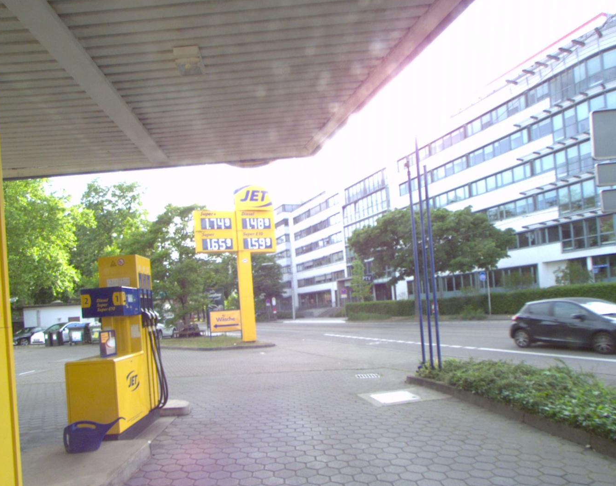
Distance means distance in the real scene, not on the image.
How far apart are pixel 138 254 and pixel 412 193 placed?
2124 centimetres

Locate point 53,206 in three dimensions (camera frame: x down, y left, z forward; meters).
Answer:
(-3.00, 21.42, 34.68)

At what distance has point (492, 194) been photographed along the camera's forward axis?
4384cm

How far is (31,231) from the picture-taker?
3872cm

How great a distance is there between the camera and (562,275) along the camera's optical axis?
3791 cm

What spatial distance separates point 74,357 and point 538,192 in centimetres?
3876

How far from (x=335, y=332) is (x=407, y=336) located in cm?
751

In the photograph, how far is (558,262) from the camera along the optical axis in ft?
126

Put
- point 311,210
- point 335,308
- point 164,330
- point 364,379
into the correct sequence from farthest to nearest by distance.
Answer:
point 311,210 > point 335,308 > point 164,330 > point 364,379

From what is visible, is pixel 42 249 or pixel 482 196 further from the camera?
pixel 482 196

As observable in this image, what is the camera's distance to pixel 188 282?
23886 mm

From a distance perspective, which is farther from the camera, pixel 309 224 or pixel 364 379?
pixel 309 224

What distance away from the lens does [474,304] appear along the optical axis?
35003mm

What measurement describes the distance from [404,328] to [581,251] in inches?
740

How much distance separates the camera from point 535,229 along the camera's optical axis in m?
39.5

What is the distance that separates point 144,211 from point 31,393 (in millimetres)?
55335

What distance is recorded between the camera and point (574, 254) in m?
36.4

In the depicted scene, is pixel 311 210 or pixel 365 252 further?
pixel 311 210

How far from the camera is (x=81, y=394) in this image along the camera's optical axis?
4.24 metres

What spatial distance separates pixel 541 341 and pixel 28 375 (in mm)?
16802

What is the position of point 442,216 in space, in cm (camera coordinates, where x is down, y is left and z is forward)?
(-176, -989, 3287)

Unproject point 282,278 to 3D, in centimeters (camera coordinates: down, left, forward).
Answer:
(609, 442, 6958)

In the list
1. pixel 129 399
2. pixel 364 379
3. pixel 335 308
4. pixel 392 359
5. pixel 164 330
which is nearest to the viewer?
pixel 129 399
